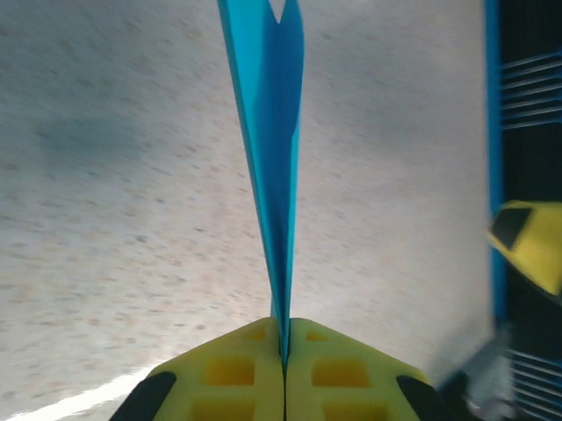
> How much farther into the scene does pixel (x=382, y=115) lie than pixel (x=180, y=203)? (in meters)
0.149
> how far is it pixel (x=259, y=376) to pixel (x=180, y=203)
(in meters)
0.176
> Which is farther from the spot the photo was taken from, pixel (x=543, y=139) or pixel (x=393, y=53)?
pixel (x=543, y=139)
